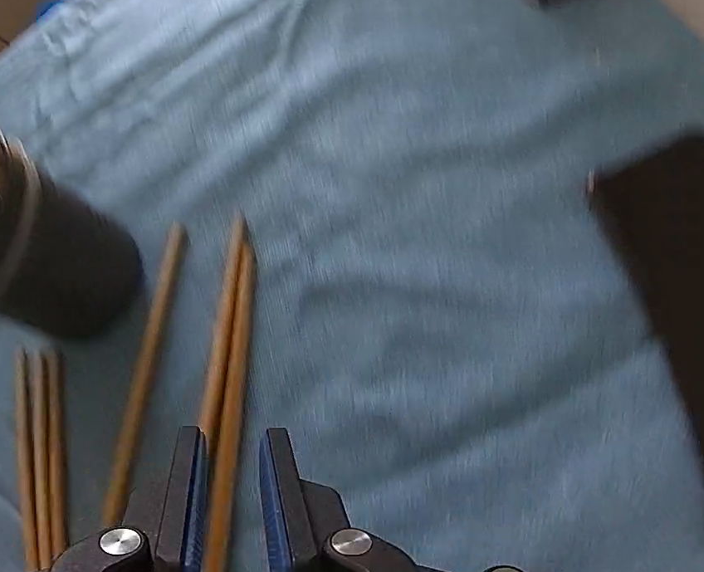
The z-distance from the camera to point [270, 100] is 26.2 centimetres.
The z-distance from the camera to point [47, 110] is 33.4 centimetres.
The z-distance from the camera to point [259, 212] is 23.9 centimetres.
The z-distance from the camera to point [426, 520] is 17.2 centimetres.
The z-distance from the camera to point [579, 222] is 19.5 centimetres.
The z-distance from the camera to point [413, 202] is 21.9 centimetres.
